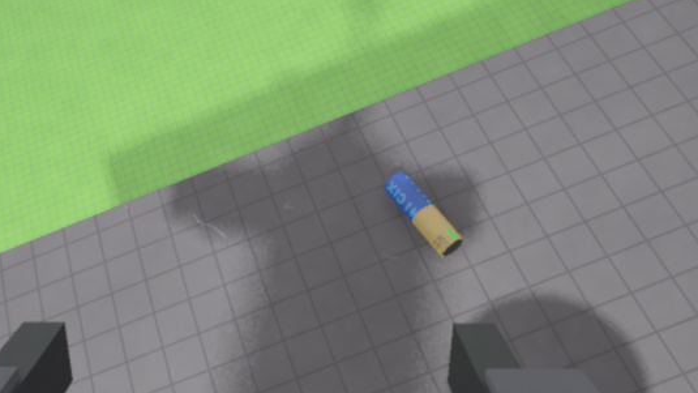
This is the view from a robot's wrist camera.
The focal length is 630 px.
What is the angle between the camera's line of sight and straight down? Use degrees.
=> 28°
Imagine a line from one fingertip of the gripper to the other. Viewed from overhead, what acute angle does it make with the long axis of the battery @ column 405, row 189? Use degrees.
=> 57°
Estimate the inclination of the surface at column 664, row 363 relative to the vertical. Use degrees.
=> 90°
